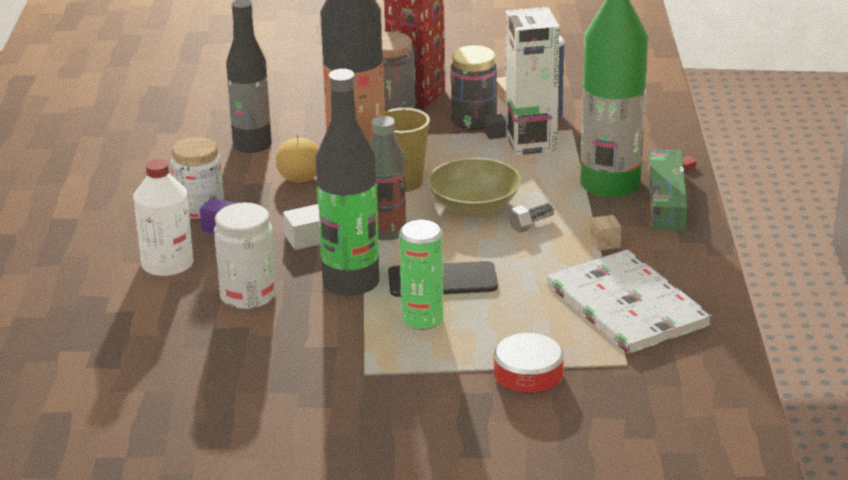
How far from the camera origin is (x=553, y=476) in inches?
77.36

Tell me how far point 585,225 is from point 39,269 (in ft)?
2.462

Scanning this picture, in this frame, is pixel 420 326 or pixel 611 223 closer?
pixel 420 326

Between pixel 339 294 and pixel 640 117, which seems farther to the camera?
pixel 640 117

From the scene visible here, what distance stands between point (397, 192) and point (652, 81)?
64.0 cm

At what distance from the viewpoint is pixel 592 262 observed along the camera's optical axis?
7.625ft

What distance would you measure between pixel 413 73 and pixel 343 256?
521mm

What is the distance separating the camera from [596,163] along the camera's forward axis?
2.485 m

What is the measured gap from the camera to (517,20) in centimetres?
254.2

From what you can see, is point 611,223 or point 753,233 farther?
point 753,233

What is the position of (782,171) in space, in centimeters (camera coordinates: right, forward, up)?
(89.3, 436.1, 17.1)

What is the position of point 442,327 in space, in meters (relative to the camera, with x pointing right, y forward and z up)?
(0.023, 2.223, -0.111)

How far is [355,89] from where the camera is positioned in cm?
252.8

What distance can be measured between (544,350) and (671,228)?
39.7 cm

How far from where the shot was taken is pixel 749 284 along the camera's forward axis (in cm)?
391.3

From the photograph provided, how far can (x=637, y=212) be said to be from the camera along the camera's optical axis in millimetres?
2471

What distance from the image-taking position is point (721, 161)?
441.1 cm
